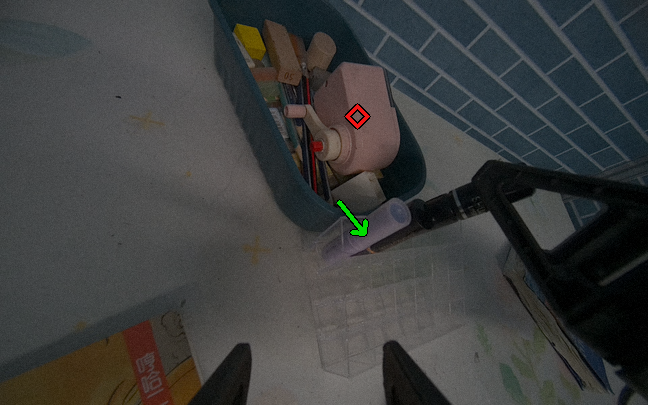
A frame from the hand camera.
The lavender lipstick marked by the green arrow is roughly 17 mm across.
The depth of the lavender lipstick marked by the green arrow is 156 mm.
